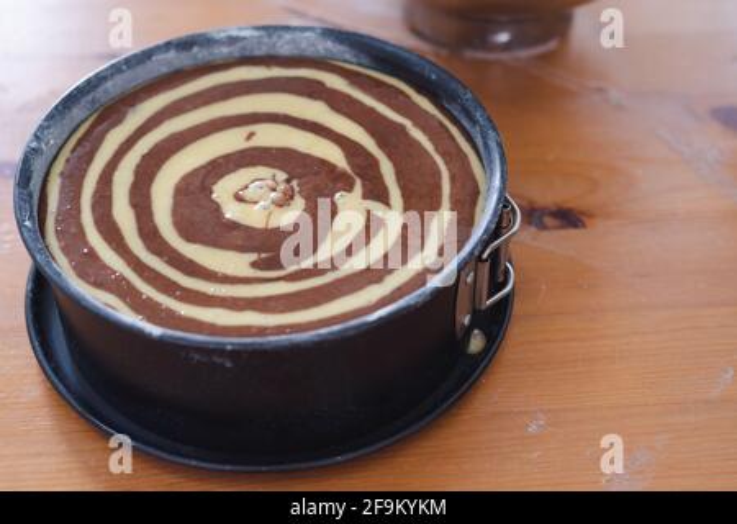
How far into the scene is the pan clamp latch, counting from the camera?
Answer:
~0.886 m.
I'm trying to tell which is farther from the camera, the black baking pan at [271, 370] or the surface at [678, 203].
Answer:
The surface at [678, 203].
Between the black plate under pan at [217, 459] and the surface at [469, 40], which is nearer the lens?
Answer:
The black plate under pan at [217, 459].
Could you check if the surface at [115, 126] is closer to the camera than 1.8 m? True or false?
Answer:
True.
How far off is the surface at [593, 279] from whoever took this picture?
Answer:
~0.959 m.
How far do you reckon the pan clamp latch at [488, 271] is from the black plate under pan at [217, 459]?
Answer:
~0.174 m.
